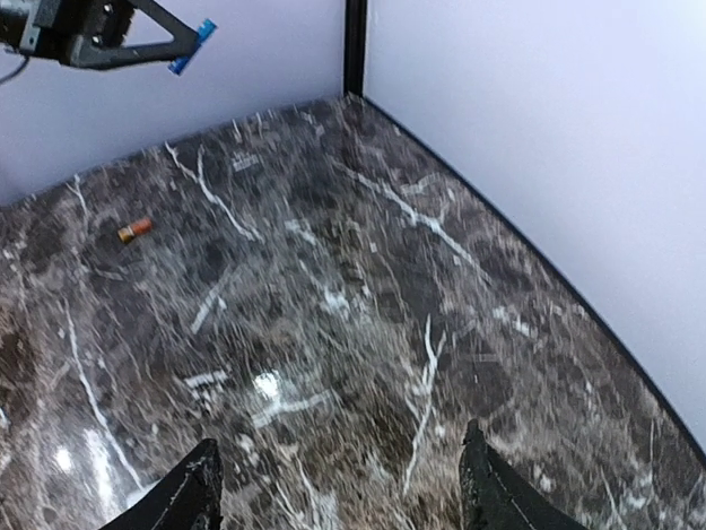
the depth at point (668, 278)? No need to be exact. 30 centimeters
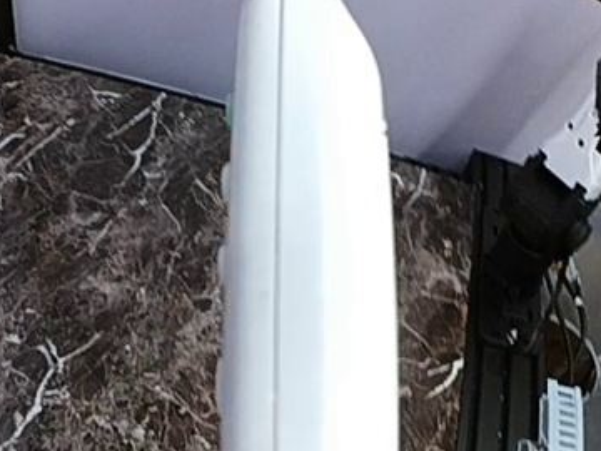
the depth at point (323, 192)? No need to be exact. 7 centimeters
